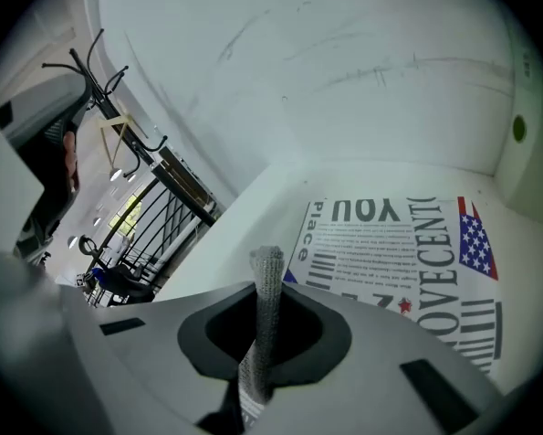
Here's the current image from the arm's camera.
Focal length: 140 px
### How far off is pixel (294, 273) from whoever took this picture? Round it.
I'd say 4 inches.

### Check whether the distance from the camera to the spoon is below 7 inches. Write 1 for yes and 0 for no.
This photo doesn't show any spoon.

### please estimate depth for pixel (162, 122)
Round it.
Pixel (162, 122) sits about 23 inches away.

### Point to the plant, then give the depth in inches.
This photo doesn't show any plant.

### Camera distance of the grey knitted cloth? Round it.
The camera is 3 inches from the grey knitted cloth.

